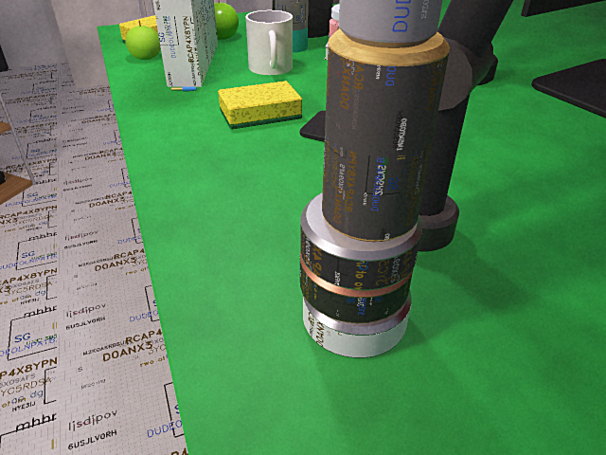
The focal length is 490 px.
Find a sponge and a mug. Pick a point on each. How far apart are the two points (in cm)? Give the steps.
Sponge: at (259, 104), depth: about 66.7 cm
Mug: at (270, 42), depth: about 77.3 cm
Offset in the image plane: about 12.4 cm
Depth offset = 77.3 - 66.7 = 10.6 cm
Distance = sqrt(offset in the image plane^2 + depth offset^2) = sqrt(12.4^2 + 10.6^2) = 16.3 cm
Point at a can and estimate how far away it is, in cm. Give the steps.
Position in the image: (379, 134)
Edge pixels: (325, 134), (432, 138)
Size in the image = sqrt((432 - 325)^2 + (138 - 134)^2) = 107 px
Physical size: about 6.2 cm
Depth = focal length * physical size / size in the image = 490 * 6.2 / 107 = 28.4 cm
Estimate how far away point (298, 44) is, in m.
0.915
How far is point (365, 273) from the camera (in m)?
0.321
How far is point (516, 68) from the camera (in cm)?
86.6
